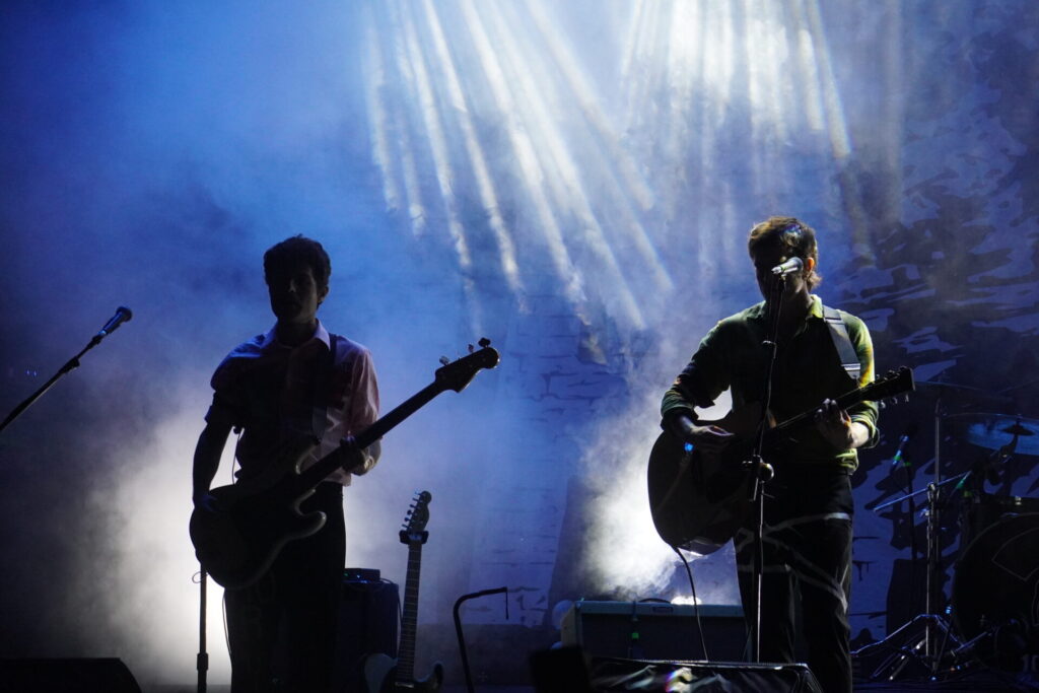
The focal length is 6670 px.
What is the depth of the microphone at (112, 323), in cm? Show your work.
Edge pixels: (127, 307), (103, 337)
Actual size across the view ≈ 12.0 cm
Apparent size = sqrt((127 - 103)^2 + (337 - 307)^2) = 38 px
Distance = focal length * actual size / apparent size = 6670 * 12.0 / 38 = 2106.3 cm
